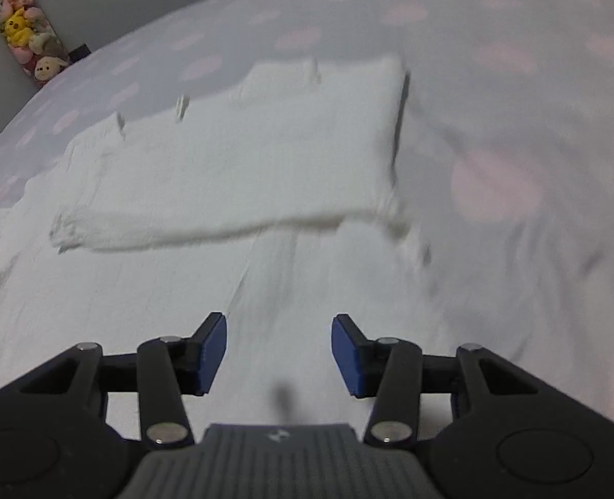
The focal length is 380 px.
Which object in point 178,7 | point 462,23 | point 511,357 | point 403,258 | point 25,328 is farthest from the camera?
point 178,7

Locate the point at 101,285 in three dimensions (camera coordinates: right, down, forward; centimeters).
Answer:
(-16.3, 3.1, 27.0)

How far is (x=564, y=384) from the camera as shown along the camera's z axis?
0.15 m

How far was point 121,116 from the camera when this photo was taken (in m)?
0.46

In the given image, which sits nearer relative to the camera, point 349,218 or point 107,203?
point 349,218

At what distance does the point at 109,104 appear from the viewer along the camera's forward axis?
519mm

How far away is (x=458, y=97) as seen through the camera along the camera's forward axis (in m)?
0.28

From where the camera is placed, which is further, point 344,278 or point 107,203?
point 107,203

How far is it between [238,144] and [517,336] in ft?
0.87

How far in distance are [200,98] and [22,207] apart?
0.941 ft

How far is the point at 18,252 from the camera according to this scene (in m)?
0.34

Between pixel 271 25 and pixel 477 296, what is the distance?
50.5 cm

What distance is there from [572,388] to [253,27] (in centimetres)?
60.7

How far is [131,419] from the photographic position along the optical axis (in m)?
0.18

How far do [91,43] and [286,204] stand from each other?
1.98m

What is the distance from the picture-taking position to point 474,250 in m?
0.20

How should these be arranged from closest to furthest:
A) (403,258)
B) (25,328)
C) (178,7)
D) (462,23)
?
(403,258)
(25,328)
(462,23)
(178,7)

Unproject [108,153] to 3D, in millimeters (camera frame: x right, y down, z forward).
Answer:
(-235, -113, 398)

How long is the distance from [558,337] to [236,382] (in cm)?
17.3

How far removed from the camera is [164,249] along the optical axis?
0.27 m

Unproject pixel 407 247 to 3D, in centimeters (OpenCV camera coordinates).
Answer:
(5.8, -0.1, 21.5)

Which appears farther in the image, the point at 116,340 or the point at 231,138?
the point at 231,138

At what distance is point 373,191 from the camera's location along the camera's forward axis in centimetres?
24.3
